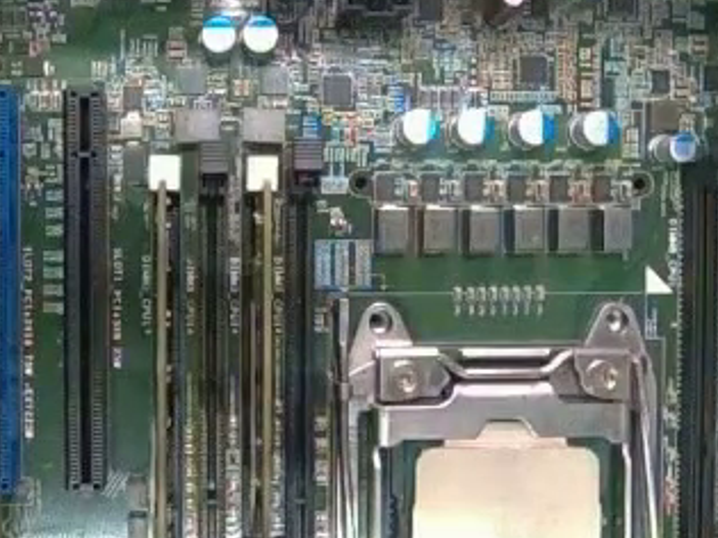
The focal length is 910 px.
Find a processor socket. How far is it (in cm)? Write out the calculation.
Pixel: (500, 516)
Opposite edges: (412, 524), (601, 533)
Size in the image = √((601 − 412)² + (533 − 524)²) = 189 px
Physical size ≈ 4.4 cm
Depth = focal length × physical size ÷ size in the image = 910 × 4.4 ÷ 189 = 21.2 cm
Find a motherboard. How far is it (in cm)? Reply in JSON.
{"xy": [468, 60], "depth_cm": 21.0}
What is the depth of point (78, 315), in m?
0.206
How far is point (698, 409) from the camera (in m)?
0.208
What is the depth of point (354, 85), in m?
0.209
